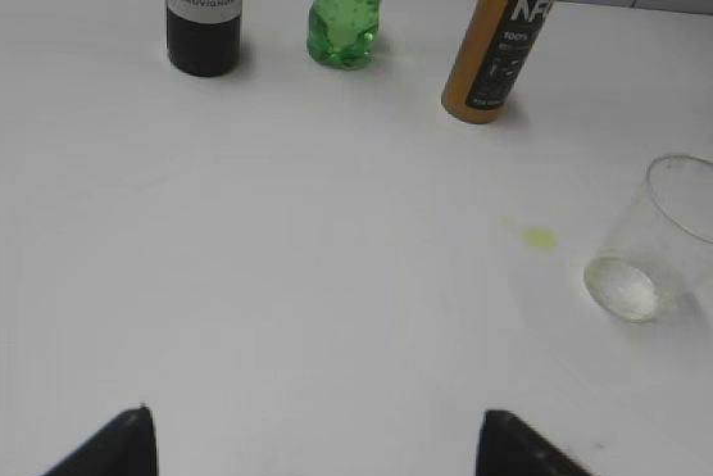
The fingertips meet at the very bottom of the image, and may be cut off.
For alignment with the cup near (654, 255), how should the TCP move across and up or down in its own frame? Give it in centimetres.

right 19.4 centimetres; down 3.6 centimetres

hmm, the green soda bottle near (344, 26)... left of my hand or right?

right

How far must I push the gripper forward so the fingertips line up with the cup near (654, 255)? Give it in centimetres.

24.4 centimetres

